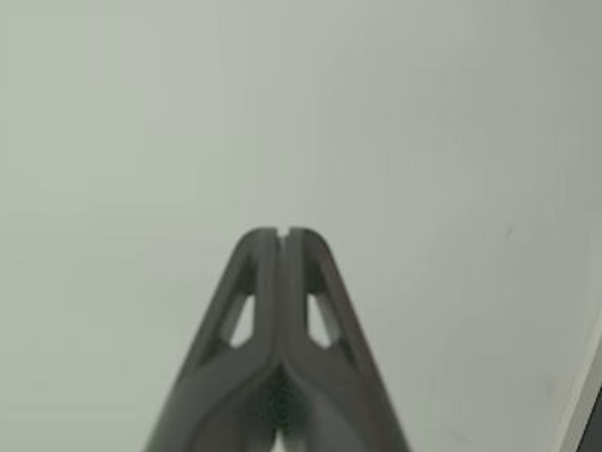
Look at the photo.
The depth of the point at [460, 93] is 65.9 centimetres.
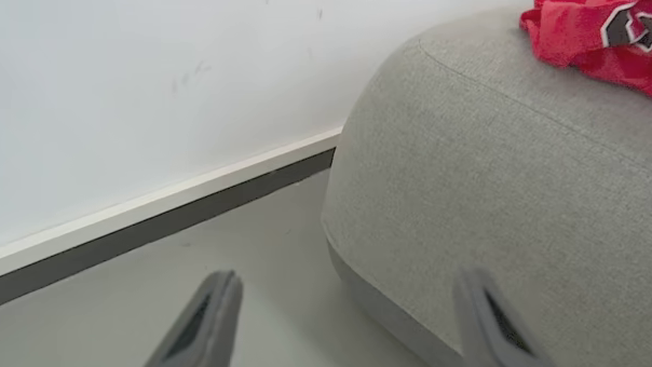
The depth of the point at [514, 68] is 42.5 centimetres.
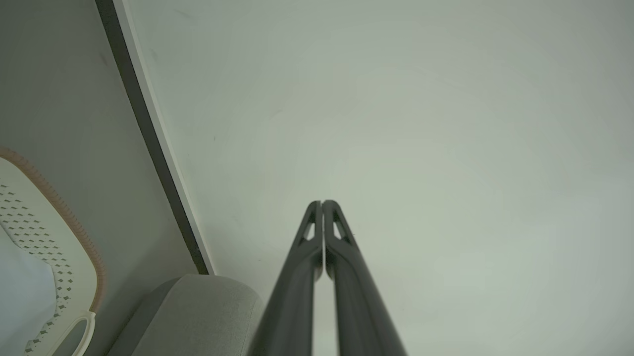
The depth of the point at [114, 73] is 55.0 centimetres.
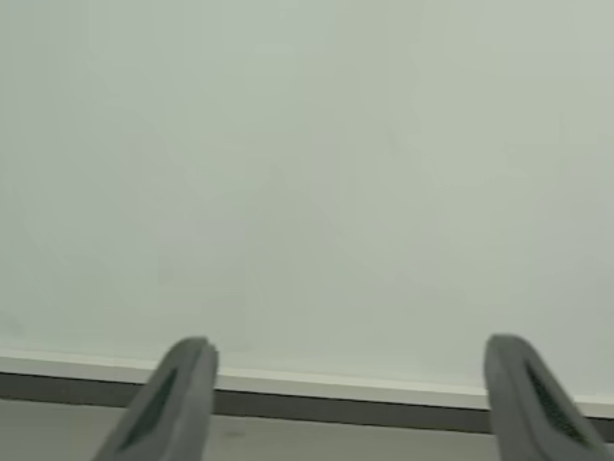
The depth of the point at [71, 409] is 78.6 centimetres.
